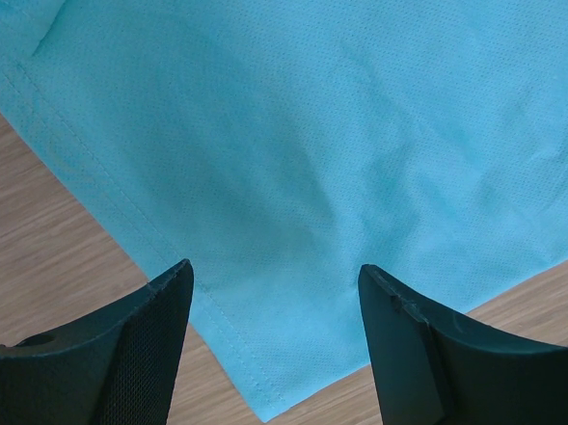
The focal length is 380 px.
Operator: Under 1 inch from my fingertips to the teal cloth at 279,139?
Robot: no
